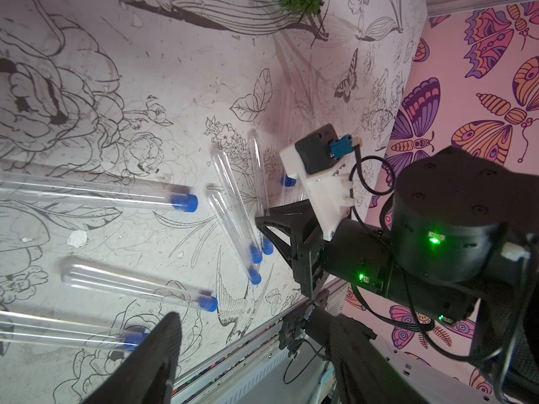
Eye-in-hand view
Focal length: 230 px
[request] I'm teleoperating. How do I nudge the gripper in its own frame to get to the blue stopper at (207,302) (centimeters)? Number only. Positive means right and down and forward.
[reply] (-5.8, 12.7, 11.7)
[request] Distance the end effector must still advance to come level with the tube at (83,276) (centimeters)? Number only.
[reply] 6.1
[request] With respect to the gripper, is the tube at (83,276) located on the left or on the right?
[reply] left
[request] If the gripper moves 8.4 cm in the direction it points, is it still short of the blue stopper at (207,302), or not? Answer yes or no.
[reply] Yes.
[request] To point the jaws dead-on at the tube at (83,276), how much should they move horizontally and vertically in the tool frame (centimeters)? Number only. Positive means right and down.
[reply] (-12.7, 3.5)
